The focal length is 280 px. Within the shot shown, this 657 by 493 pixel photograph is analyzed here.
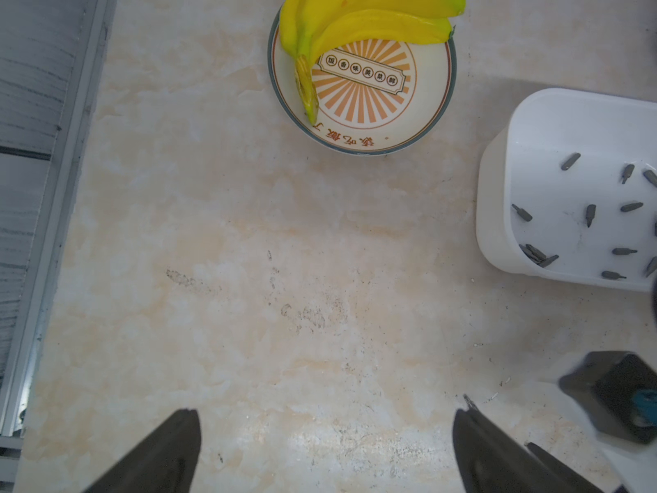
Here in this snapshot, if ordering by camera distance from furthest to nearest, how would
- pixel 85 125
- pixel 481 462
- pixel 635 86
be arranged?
pixel 635 86 → pixel 85 125 → pixel 481 462

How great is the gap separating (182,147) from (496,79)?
1.173 feet

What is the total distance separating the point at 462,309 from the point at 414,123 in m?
0.19

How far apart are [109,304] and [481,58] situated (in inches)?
18.71

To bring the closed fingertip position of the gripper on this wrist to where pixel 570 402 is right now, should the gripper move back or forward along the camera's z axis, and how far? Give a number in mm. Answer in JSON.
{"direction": "forward", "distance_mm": 63}

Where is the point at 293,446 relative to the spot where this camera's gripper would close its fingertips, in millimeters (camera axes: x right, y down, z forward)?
(-30, 131, 170)

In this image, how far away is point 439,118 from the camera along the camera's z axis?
12.57 inches

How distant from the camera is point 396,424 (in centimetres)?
27.6

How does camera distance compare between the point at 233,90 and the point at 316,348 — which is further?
the point at 233,90

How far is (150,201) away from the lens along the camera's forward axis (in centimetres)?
27.8

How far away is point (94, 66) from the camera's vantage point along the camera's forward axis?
0.956 feet

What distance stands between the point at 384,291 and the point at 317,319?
0.245 ft

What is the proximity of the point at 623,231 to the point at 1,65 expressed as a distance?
2.211 feet

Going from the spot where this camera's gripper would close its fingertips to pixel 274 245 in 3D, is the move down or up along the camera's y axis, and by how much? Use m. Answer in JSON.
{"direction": "up", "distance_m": 0.053}

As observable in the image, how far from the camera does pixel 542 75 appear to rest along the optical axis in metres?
0.34

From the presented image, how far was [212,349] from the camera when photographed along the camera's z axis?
0.875ft

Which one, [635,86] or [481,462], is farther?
[635,86]

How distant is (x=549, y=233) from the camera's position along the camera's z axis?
0.31m

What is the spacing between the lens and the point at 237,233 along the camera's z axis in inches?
11.13

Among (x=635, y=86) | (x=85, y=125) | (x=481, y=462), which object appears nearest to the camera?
(x=481, y=462)

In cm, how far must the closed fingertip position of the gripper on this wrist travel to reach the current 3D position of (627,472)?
18.2

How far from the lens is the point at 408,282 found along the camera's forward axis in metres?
0.29

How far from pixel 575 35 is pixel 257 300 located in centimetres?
46.5

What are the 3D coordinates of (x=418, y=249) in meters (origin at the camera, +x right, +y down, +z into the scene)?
(0.095, 0.004, 0.299)

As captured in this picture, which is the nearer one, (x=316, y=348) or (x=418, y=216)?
(x=316, y=348)

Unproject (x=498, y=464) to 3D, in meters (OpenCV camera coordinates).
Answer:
(0.043, 0.052, 0.070)

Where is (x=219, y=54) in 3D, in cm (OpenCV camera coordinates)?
(-12.1, -19.8, 30.4)
